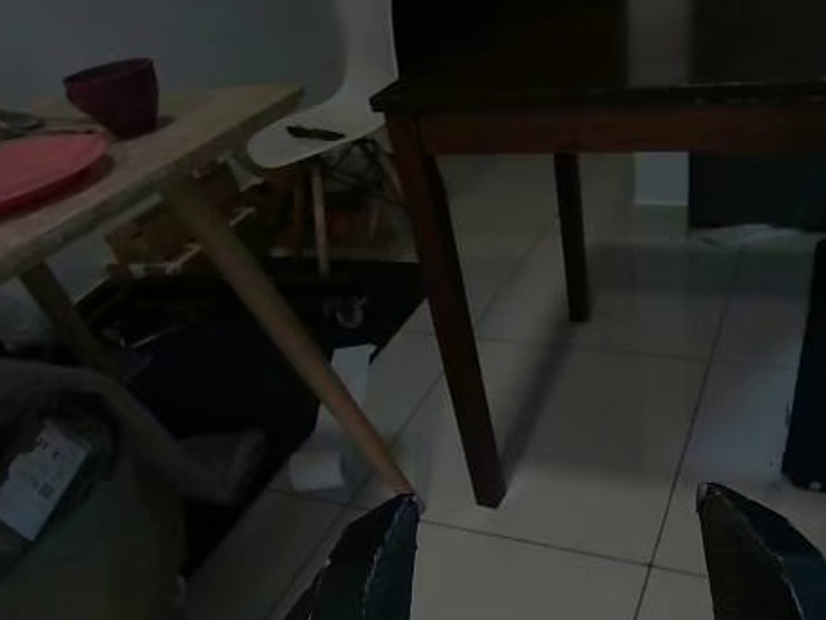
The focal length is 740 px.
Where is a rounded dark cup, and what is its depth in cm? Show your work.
Pixel: (116, 93)
Edges: (81, 110), (156, 91)
Size in pixels = √((156 - 81)² + (110 - 91)²) = 77 px
True size ≈ 7.4 cm
Depth = focal length · true size / size in pixels = 740 · 7.4 / 77 = 71.1 cm
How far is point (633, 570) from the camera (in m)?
1.01
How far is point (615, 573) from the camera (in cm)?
100.8
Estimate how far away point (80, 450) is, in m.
0.79
